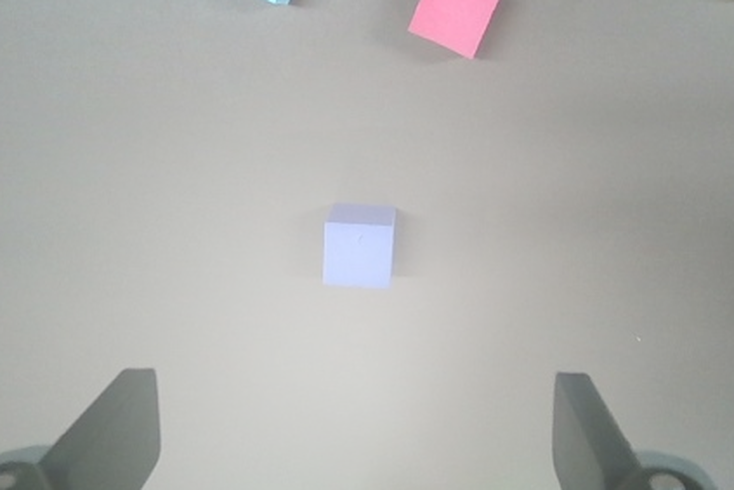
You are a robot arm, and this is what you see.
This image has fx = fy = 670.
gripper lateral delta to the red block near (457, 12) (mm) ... 58 to the right
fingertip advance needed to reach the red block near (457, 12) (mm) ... 402
